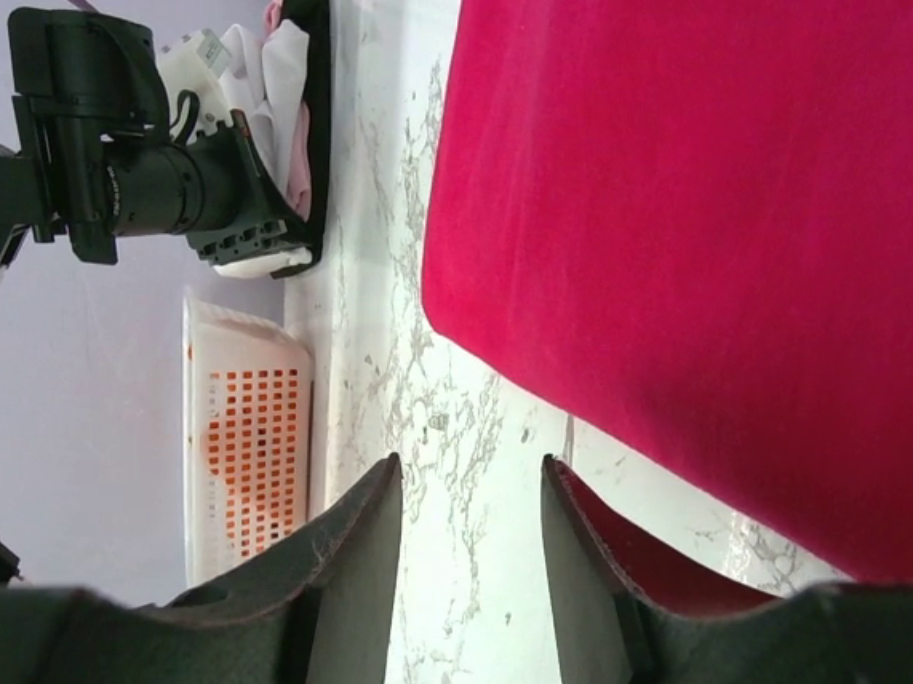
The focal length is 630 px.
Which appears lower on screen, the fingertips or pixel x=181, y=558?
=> pixel x=181, y=558
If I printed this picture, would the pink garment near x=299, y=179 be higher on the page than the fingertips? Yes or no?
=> yes
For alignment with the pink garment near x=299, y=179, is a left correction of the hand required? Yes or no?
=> yes
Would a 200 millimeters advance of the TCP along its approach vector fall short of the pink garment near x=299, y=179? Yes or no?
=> yes
